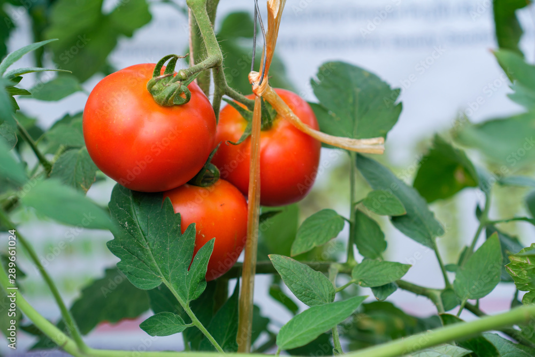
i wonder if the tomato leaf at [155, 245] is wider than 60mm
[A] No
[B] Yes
[A]
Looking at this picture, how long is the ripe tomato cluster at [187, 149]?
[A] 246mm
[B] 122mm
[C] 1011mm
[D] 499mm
[B]
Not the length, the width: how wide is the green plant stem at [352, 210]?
4mm
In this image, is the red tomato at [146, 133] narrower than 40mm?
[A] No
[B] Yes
[A]
